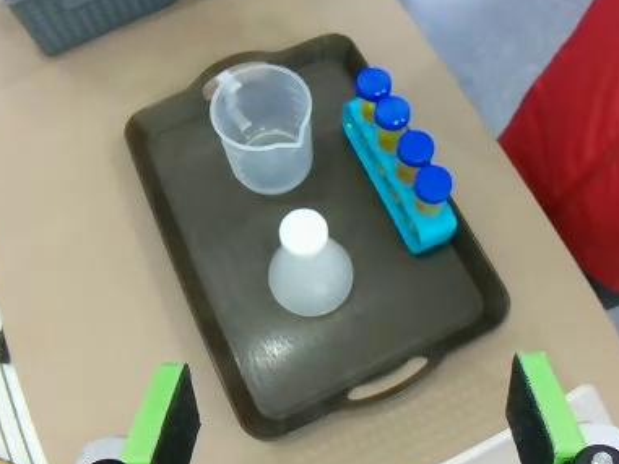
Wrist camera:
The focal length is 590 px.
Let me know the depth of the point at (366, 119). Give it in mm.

595 millimeters

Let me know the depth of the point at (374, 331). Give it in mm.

575 millimeters

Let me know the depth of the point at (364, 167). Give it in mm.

627 millimeters

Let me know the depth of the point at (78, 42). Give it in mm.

719 millimeters

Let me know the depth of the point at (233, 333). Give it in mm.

581 millimeters

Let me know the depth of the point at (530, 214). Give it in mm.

610 millimeters

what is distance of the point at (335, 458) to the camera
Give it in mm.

537 millimeters

